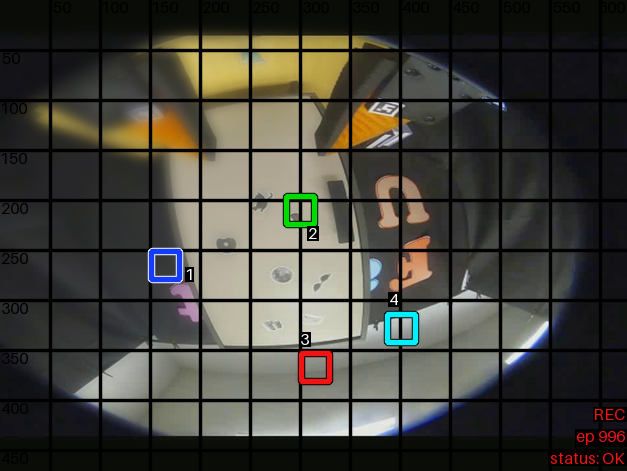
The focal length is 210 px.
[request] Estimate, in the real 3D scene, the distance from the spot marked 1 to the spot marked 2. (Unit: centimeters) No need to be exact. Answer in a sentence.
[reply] The straight-line distance between the spot marked 1 and the spot marked 2 is 78 cm.
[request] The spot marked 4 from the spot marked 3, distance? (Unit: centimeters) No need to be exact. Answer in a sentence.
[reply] The spot marked 4 and the spot marked 3 are 95 cm apart.
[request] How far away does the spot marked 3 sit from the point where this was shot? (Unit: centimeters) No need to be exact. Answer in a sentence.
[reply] Seen from the camera, the spot marked 3 lies at a depth of 178 cm.
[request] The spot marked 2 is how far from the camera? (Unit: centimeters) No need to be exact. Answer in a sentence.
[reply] From the viewpoint of this photo, the spot marked 2 is 44 cm away.
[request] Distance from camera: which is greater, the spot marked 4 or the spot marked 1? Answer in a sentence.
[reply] Of the two, the spot marked 4 and the spot marked 1, the farther is the spot marked 4.
